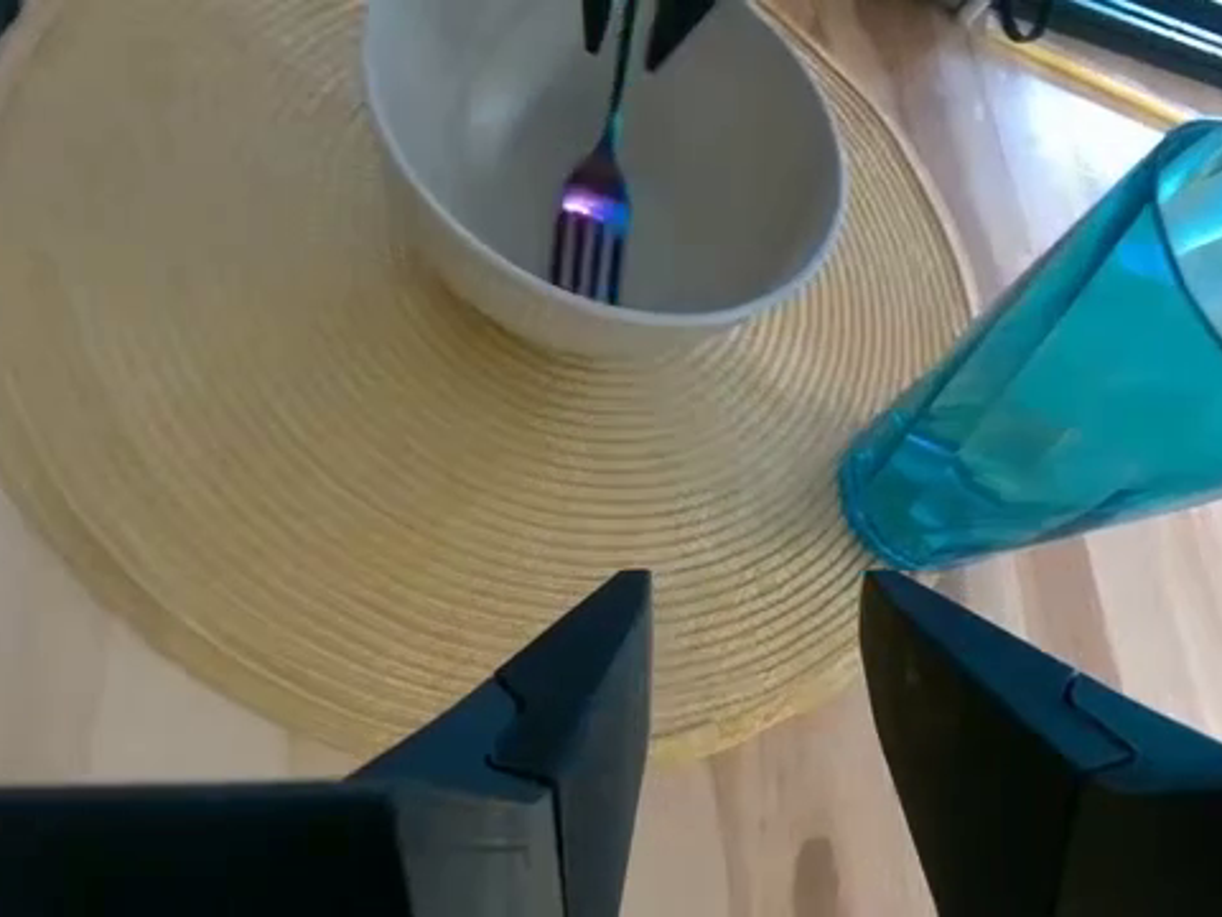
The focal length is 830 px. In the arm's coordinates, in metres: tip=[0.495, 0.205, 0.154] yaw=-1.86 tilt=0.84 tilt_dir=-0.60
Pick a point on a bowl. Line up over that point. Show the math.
Bowl: pixel (726, 243)
Where the gripper would land: (555, 732)
Gap right in the picture ~ 0.044 m
Gap up in the picture ~ 0.165 m
Picture right, in the arm's axes = (cos(yaw), sin(yaw)) = (cos(-1.86), sin(-1.86)) = (-0.285, -0.958)
Picture up, in the arm's axes = (-sin(yaw), cos(yaw)) = (0.958, -0.285)
Move = gap right * picture right + gap up * picture up = 0.044 * (-0.285, -0.958) + 0.165 * (0.958, -0.285) = (0.146, -0.089) m
Goal = tip + move = (0.495, 0.205) + (0.146, -0.089) = (0.641, 0.116) m
Length of the move = sqrt(0.146**2 + (-0.089)**2) = 0.171 m
Lined up before the move (within 0.02 m)? 0.171 >= 0.02, so no
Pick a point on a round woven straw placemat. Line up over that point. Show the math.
Round woven straw placemat: pixel (245, 485)
Where the gripper would land: (555, 732)
Gap right in the picture ~ -0.095 m
Gap up in the picture ~ 0.063 m
Picture right, in the arm's axes = (cos(yaw), sin(yaw)) = (cos(-1.86), sin(-1.86)) = (-0.285, -0.958)
Picture up, in the arm's axes = (-sin(yaw), cos(yaw)) = (0.958, -0.285)
Move = gap right * picture right + gap up * picture up = -0.095 * (-0.285, -0.958) + 0.063 * (0.958, -0.285) = (0.087, 0.073) m
Goal = tip + move = (0.495, 0.205) + (0.087, 0.073) = (0.582, 0.278) m
Length of the move = sqrt(0.087**2 + 0.073**2) = 0.114 m
Lined up before the move (within 0.02 m)? 0.114 >= 0.02, so no
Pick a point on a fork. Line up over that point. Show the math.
Fork: pixel (591, 215)
Where the gripper would land: (555, 732)
Gap right in the picture ~ -0.006 m, after correcting for the viewing angle (in raw pixels, the point is right of the landing spot)
Gap up in the picture ~ 0.162 m
Picture right, in the arm's axes = (cos(yaw), sin(yaw)) = (cos(-1.86), sin(-1.86)) = (-0.285, -0.958)
Picture up, in the arm's axes = (-sin(yaw), cos(yaw)) = (0.958, -0.285)
Move = gap right * picture right + gap up * picture up = -0.006 * (-0.285, -0.958) + 0.162 * (0.958, -0.285) = (0.157, -0.040) m
Goal = tip + move = (0.495, 0.205) + (0.157, -0.040) = (0.652, 0.165) m
Length of the move = sqrt(0.157**2 + (-0.040)**2) = 0.162 m
Lined up before the move (within 0.02 m)? 0.162 >= 0.02, so no
